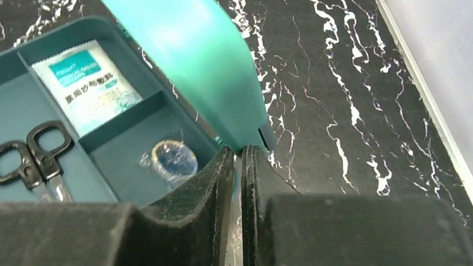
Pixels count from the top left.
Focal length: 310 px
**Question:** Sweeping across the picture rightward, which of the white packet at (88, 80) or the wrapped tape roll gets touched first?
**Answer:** the white packet

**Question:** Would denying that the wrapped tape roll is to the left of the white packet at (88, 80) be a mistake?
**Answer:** no

